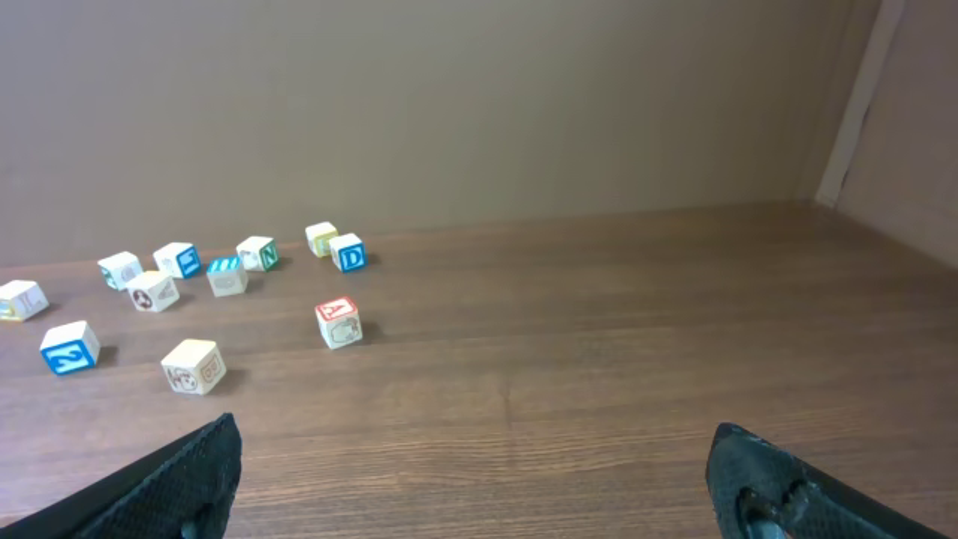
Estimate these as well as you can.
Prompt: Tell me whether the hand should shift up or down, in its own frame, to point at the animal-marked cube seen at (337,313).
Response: down

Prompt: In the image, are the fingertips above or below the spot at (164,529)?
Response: above

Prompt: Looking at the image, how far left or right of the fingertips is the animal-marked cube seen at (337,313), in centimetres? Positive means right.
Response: -12.0

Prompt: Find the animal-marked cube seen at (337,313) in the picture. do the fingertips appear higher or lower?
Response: lower

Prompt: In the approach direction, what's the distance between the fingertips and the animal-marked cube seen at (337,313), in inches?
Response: 11.5

